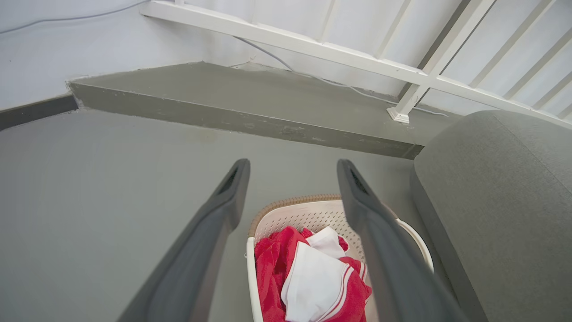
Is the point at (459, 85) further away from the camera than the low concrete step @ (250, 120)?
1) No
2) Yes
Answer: 2
